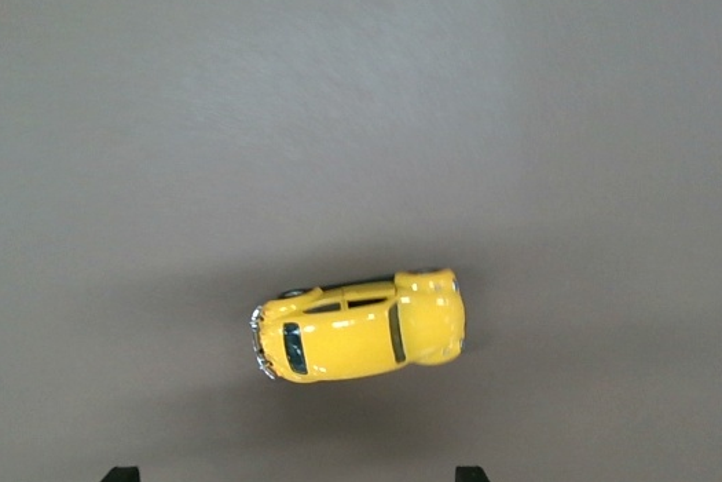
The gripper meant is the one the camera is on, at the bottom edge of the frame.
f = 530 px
Is the yellow beetle car inside 20 centimetres of the manipulator's finger tips?
Yep
